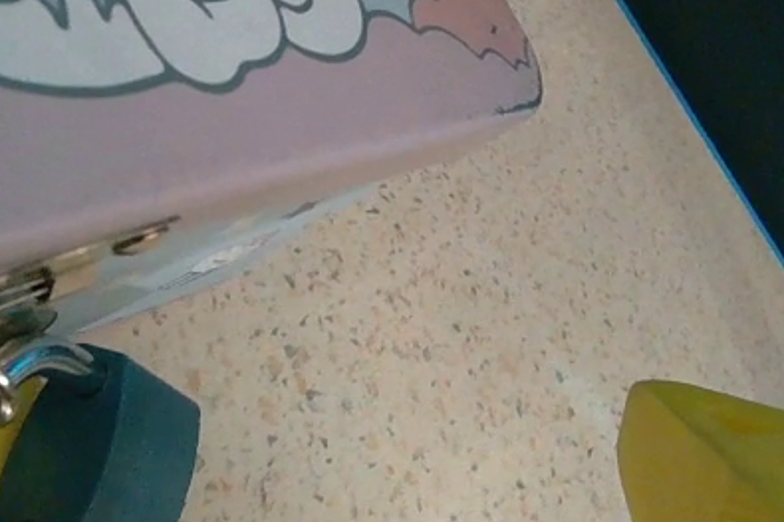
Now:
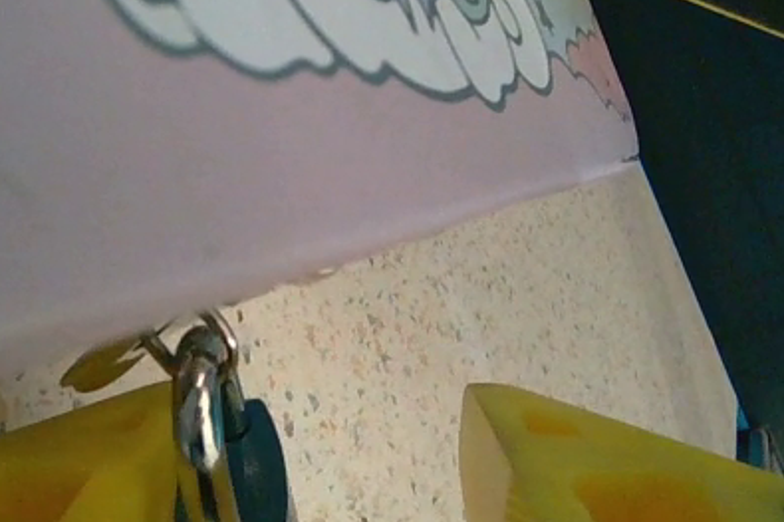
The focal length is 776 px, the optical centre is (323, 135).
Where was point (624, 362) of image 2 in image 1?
[680, 353]
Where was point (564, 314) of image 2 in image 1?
[589, 310]
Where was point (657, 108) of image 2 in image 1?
[711, 66]
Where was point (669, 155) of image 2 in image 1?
[733, 115]
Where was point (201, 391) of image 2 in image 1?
moved
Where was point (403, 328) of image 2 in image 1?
[341, 355]
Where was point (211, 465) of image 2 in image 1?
moved
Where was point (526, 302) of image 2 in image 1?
[531, 303]
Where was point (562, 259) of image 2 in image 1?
[585, 247]
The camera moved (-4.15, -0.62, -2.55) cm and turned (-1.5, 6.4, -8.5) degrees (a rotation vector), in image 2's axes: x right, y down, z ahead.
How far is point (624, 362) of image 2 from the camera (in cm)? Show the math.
Match in image 1: (680, 353)
Lens distortion: small
Corrected for the turn = (680, 353) rotated by (1.5, -6.4, 8.5) degrees = (546, 364)
Disparity in x = 546 - 624 = -78 px
Pixels from centre = 546 - 323 = 223 px
Depth = (focal length * move right - pixels from centre * move ahead) / disparity = (776 * (-4.15) - 223 * (-2.55)) / (-78) = (-3220.4 - (-568.65)) / (-78) = -2651.75 / (-78) = 34.0 cm
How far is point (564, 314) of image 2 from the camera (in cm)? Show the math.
Match in image 1: (589, 310)
Lens distortion: small
Corrected for the turn = (589, 310) rotated by (1.5, -6.4, 8.5) degrees = (468, 314)
Disparity in x = 468 - 564 = -96 px
Pixels from centre = 468 - 323 = 145 px
Depth = (focal length * move right - pixels from centre * move ahead) / disparity = (776 * (-4.15) - 145 * (-2.55)) / (-96) = (-3220.4 - (-369.75)) / (-96) = -2850.65 / (-96) = 29.7 cm
